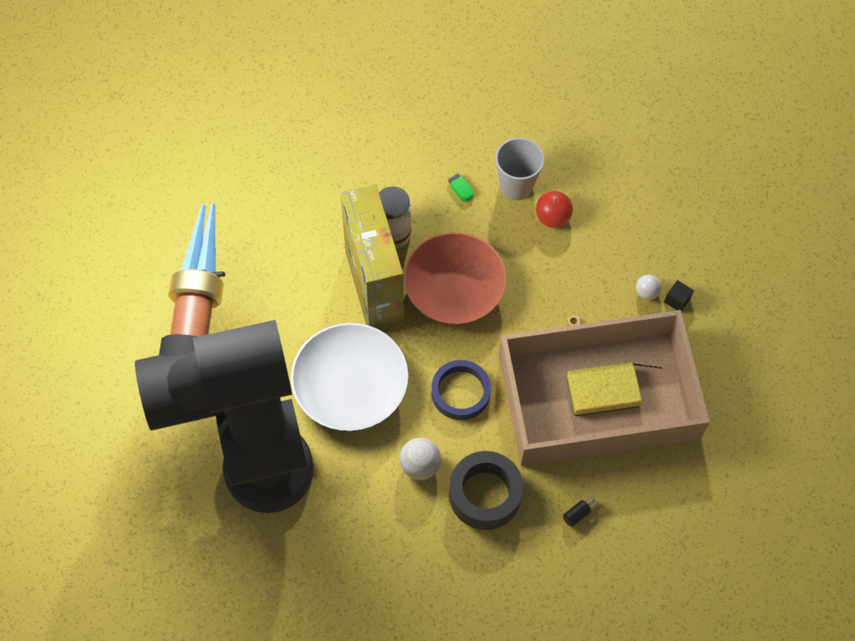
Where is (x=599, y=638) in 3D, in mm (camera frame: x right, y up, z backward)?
(264, -488, -2238)

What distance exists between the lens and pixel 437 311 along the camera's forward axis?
246.2 cm

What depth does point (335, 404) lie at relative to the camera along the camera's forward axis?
2.394 meters

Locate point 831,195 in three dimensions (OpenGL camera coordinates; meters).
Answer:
(0.714, 0.221, -2.579)

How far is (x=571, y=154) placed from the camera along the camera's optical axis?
8.560 feet

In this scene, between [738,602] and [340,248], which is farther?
[340,248]

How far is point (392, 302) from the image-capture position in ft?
7.726

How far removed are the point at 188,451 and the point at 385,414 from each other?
326 millimetres

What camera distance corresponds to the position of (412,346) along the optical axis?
2445mm

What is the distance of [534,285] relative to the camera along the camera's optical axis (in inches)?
98.28

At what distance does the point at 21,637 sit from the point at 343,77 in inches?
44.64

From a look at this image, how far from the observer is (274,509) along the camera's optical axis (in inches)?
90.62

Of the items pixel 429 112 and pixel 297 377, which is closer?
pixel 297 377

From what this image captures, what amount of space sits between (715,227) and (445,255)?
1.567 ft

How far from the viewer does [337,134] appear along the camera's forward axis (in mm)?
2622

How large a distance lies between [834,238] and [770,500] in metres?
0.504

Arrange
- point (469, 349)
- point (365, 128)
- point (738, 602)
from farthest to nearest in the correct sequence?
point (365, 128) → point (469, 349) → point (738, 602)
